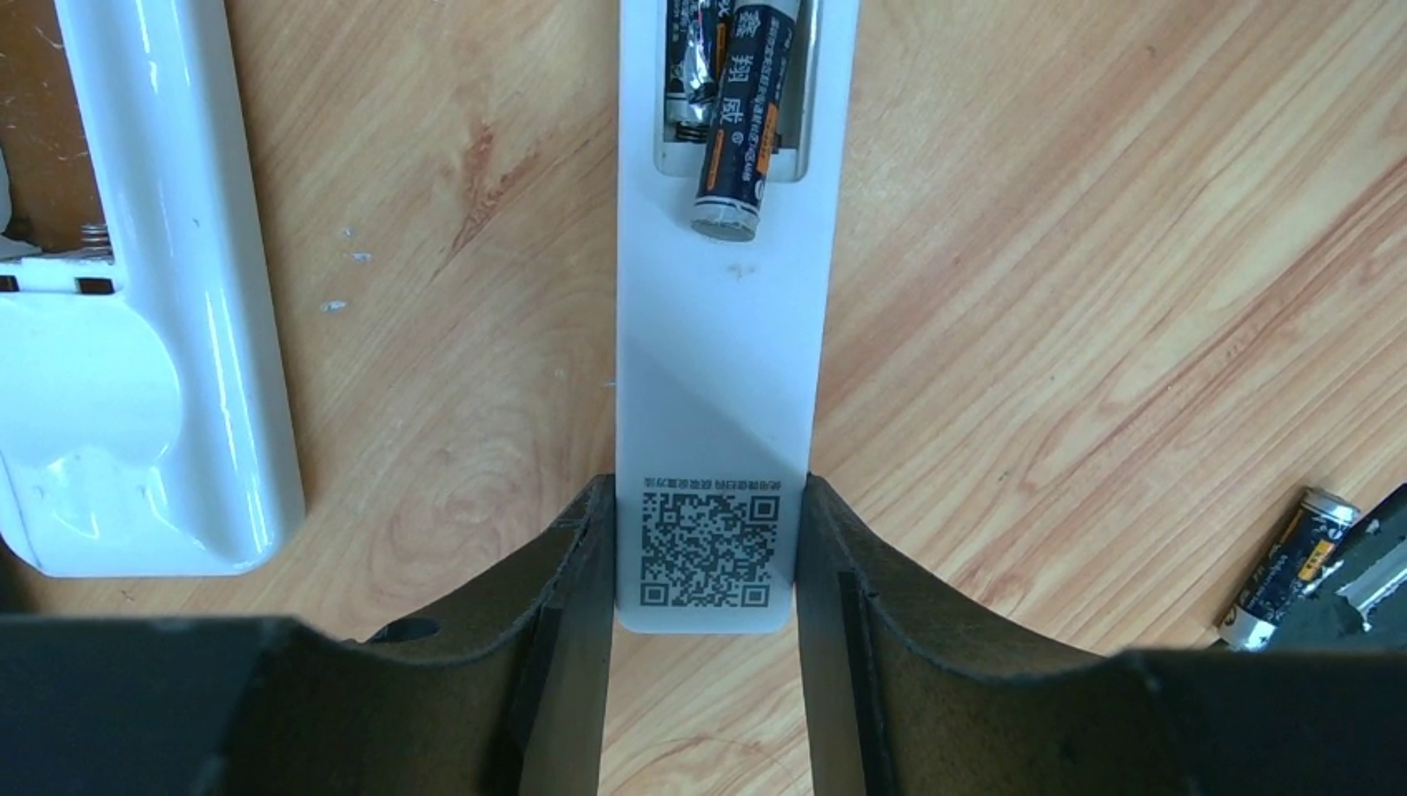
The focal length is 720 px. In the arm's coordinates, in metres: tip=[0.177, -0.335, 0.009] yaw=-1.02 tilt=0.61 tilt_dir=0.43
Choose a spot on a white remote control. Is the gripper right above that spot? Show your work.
White remote control: pixel (714, 332)
Going straight down, the gripper lands at: (709, 488)
Gap right in the image ~ -0.001 m
Gap up in the image ~ 0.037 m
Image right, in the arm's axes = (cos(yaw), sin(yaw)) = (cos(-1.02), sin(-1.02)) = (0.523, -0.852)
Image up, in the arm's axes = (-sin(yaw), cos(yaw)) = (0.852, 0.523)
Move = gap right * image right + gap up * image up = -0.001 * (0.523, -0.852) + 0.037 * (0.852, 0.523) = (0.031, 0.020) m
Goal = tip + move = (0.177, -0.335) + (0.031, 0.020) = (0.208, -0.315) m
Distance to move = sqrt(0.031**2 + 0.020**2) = 0.037 m
Lined up (within 0.02 m)? 0.037 >= 0.02, so no
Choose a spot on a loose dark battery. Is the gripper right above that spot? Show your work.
Loose dark battery: pixel (1285, 563)
Going straight down, the gripper lands at: (709, 488)
Gap right in the image ~ 0.138 m
Gap up in the image ~ -0.022 m
Image right, in the arm's axes = (cos(yaw), sin(yaw)) = (cos(-1.02), sin(-1.02)) = (0.523, -0.852)
Image up, in the arm's axes = (-sin(yaw), cos(yaw)) = (0.852, 0.523)
Move = gap right * image right + gap up * image up = 0.138 * (0.523, -0.852) + (-0.022) * (0.852, 0.523) = (0.053, -0.129) m
Goal = tip + move = (0.177, -0.335) + (0.053, -0.129) = (0.230, -0.464) m
Distance to move = sqrt(0.053**2 + (-0.129)**2) = 0.139 m
Lined up (within 0.02 m)? 0.139 >= 0.02, so no
